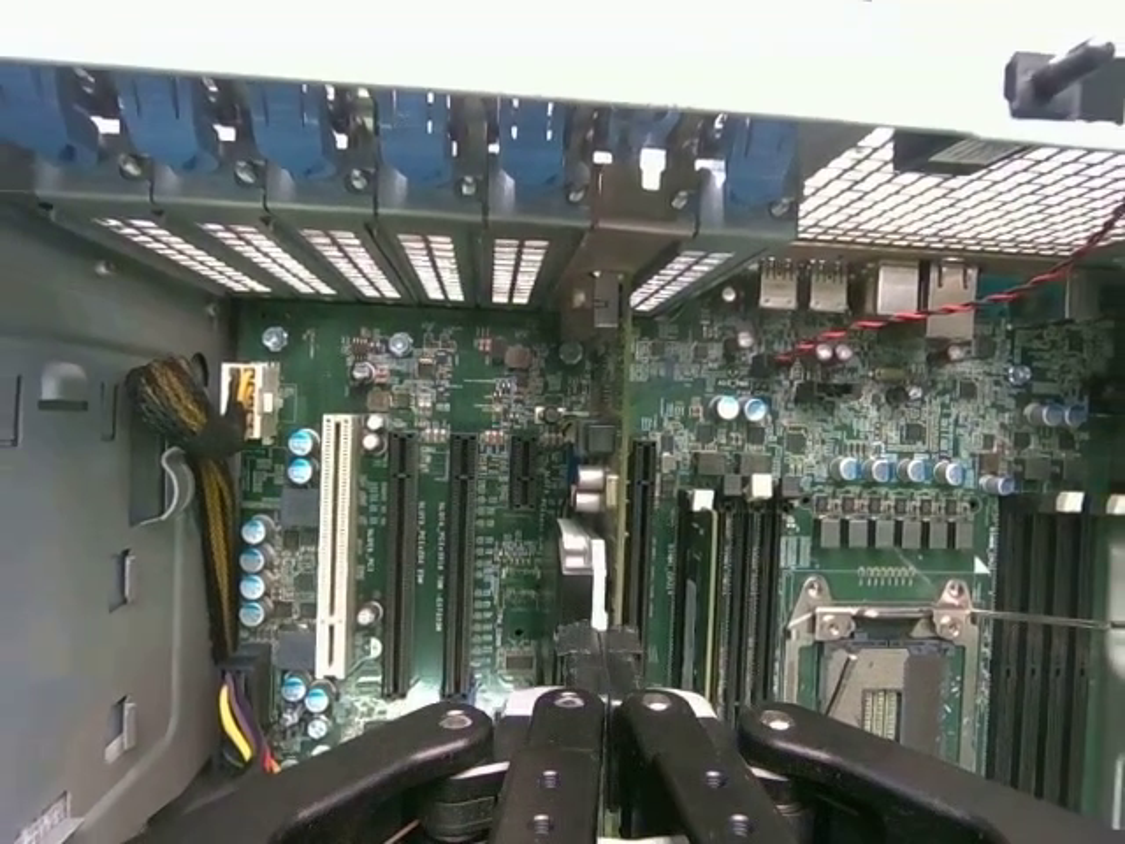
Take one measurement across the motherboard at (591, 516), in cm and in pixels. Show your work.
Physical span ≈ 27.6 cm
Edge pixels: (243, 513), (999, 520)
Apparent span = √((999 − 243)² + (520 − 513)²) = 756 px
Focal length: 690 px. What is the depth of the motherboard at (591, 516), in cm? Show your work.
Distance from the camera = focal length × physical span / apparent span = 690 × 27.6 / 756 = 25.2 cm
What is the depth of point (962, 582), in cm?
26.0
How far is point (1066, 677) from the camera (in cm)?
26.3
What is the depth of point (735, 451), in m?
0.250
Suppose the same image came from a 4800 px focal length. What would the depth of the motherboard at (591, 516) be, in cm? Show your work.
Distance from the camera = focal length × physical span / apparent span = 4800 × 27.6 / 756 = 175.2 cm
